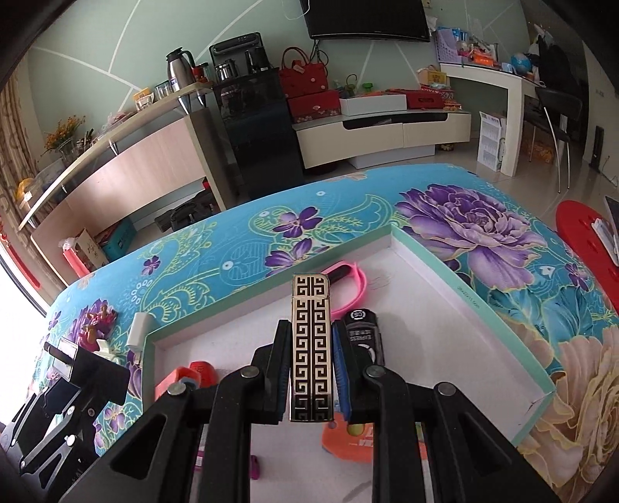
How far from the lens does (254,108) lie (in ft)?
3.078

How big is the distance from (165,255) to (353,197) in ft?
1.023

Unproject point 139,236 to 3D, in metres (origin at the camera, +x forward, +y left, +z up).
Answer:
(1.431, 1.260, 0.224)

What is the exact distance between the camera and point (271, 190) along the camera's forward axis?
1252 millimetres

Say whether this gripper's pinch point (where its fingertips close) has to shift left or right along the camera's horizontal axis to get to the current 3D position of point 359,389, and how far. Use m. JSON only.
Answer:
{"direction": "right", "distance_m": 0.017}

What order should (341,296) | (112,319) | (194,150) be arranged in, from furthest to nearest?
(194,150) → (112,319) → (341,296)

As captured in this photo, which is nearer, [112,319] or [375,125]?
[112,319]

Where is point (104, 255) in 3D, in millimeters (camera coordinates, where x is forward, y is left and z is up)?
(1135, 1349, 71)

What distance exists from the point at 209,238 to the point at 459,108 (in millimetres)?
1911

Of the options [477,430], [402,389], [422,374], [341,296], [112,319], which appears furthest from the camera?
[112,319]

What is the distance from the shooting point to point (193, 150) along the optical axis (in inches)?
44.62

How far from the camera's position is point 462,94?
49.19 inches

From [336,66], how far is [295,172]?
0.833m

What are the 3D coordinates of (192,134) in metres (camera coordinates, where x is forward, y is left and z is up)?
(0.728, 0.445, 0.503)

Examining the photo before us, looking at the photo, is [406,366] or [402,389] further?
[406,366]

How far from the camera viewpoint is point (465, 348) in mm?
157

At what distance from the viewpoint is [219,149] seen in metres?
1.148

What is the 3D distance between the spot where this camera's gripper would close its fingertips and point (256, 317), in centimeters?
11.4

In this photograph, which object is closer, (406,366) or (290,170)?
(406,366)

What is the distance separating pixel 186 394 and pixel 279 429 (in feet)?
0.379

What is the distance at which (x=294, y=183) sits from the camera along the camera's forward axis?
1.260 meters

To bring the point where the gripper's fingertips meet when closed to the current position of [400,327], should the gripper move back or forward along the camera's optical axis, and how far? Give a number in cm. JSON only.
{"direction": "forward", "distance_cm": 5.8}

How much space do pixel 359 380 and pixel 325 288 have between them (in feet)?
0.197

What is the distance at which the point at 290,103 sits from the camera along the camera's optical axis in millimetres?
1130

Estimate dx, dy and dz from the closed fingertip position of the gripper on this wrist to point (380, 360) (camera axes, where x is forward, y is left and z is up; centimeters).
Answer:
(1.9, -4.8, -2.7)

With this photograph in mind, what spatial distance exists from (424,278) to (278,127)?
3.661 ft

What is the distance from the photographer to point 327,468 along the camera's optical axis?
0.119m
